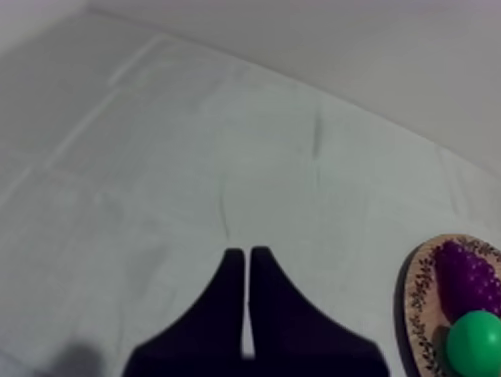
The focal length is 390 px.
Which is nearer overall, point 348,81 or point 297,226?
point 297,226

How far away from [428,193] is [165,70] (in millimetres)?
437

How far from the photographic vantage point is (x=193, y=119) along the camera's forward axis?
495 mm

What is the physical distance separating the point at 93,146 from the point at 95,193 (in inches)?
2.81

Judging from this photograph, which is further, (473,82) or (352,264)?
(473,82)

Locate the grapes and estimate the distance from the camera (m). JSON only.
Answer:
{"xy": [467, 277], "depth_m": 0.352}

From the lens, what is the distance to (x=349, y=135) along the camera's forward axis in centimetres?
57.8

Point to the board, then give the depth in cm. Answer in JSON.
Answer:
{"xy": [420, 302], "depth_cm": 35.8}

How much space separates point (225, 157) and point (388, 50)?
35.0 cm

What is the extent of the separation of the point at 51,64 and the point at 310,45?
0.418 meters

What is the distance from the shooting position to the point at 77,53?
537 mm

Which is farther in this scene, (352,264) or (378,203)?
(378,203)

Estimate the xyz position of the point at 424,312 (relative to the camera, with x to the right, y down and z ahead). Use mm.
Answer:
(177, 125, 351)

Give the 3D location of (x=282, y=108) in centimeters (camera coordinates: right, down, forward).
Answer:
(4.8, -12.0, 57.5)

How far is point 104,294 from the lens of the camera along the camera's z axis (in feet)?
0.952

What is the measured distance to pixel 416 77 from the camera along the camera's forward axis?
603 millimetres

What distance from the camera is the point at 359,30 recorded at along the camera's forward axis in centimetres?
58.3

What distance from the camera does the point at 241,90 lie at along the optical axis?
22.81 inches

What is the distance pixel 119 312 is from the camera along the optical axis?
0.283m
